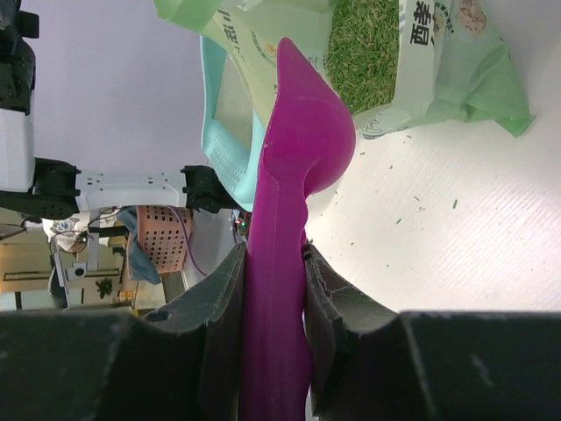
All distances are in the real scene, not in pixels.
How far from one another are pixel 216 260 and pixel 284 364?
85.1 centimetres

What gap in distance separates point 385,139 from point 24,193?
563 millimetres

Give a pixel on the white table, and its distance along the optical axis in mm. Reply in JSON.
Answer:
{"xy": [456, 228], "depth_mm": 347}

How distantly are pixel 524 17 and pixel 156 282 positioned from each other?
1074 mm

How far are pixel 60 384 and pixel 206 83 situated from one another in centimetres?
70.2

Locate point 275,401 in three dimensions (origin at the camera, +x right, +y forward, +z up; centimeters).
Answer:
(-0.1, 9.8, -5.5)

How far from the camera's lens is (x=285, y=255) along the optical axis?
0.123 metres

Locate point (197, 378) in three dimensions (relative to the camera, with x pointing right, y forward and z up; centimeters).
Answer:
(-1.4, 5.6, -2.7)

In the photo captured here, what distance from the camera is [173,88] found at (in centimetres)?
86.5

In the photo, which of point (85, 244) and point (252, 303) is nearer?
point (252, 303)

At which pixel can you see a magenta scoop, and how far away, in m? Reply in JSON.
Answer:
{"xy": [298, 149], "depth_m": 0.153}

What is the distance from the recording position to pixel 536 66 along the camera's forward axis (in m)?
0.290

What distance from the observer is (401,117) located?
0.920 ft

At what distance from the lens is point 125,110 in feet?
2.806

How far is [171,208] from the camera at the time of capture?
3.570ft

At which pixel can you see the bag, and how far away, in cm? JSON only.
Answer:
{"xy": [421, 70], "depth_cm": 22.5}

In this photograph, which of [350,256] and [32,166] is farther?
[32,166]

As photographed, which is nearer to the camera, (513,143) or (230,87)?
(513,143)

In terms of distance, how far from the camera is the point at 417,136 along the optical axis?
0.392 meters

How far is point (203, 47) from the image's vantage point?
2.077 feet
